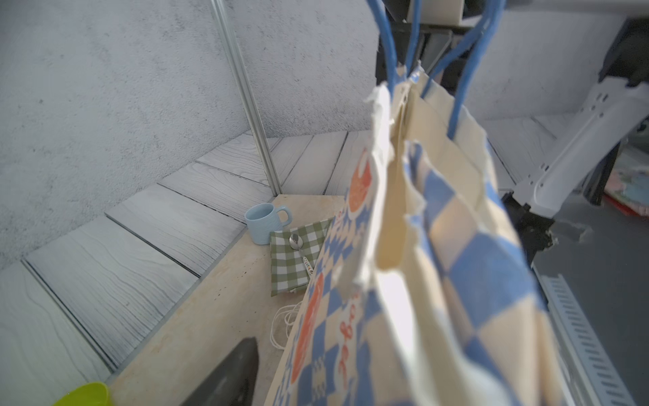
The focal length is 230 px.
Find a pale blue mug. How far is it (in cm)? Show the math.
Pixel: (262, 217)
Opposite edges: (250, 234), (278, 207)
Apparent span = √((278 - 250)² + (234 - 207)²) = 39 px
Real span ≈ 10.8 cm
Distance from the camera = focal length × real span / apparent span = 230 × 10.8 / 39 = 63.7 cm
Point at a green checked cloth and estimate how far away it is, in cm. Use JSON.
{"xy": [289, 276], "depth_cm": 54.6}
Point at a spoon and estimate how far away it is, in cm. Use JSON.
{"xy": [296, 241], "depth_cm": 63.1}
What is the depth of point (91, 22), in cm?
41.5
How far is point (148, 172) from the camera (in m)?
0.524
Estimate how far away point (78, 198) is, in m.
0.418
